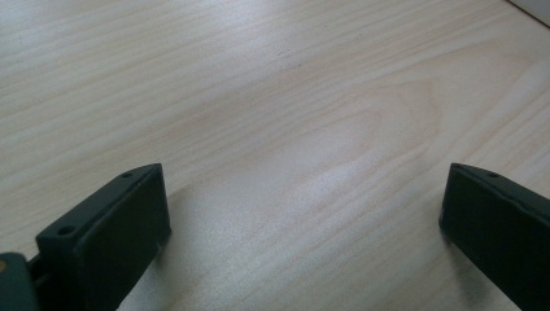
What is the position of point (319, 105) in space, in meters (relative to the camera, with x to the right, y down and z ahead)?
(0.024, -0.026, 0.149)

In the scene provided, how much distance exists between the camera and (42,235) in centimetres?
5.5

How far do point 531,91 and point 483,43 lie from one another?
0.132 ft

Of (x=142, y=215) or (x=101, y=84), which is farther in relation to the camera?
(x=101, y=84)

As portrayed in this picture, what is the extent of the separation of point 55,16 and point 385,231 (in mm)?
224

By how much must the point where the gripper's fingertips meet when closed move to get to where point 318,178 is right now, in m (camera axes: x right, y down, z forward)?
(0.010, 0.004, 0.018)

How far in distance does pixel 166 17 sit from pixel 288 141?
0.11 meters

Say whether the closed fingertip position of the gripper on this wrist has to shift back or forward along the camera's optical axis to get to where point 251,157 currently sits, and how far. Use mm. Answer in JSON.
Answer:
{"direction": "forward", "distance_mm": 22}

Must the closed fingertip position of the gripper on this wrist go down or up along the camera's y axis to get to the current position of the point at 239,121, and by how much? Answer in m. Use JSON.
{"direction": "up", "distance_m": 0.024}

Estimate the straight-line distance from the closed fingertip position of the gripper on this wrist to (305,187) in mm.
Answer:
19

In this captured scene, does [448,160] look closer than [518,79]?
Yes

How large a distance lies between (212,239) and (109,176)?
0.06 metres

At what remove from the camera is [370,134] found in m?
0.14

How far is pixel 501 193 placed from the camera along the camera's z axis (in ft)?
0.24

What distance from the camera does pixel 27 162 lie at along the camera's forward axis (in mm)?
129

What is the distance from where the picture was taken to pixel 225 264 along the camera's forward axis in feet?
0.37

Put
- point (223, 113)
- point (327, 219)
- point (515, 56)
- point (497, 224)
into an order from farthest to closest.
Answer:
point (515, 56) → point (223, 113) → point (327, 219) → point (497, 224)

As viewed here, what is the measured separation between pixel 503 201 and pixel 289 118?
9.4cm

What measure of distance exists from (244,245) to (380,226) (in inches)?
2.34

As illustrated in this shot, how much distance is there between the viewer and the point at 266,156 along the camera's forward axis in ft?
0.44

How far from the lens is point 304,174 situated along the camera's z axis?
0.13m

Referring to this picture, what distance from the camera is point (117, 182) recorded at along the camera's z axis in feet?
0.25

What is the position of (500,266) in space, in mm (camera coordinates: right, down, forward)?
(61, 30, 75)

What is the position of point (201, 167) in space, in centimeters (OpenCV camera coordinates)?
(-3.4, 0.6, 13.1)

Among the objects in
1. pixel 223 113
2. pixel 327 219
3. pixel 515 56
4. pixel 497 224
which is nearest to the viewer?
pixel 497 224

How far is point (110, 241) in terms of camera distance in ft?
0.21

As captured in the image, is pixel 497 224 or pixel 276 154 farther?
pixel 276 154
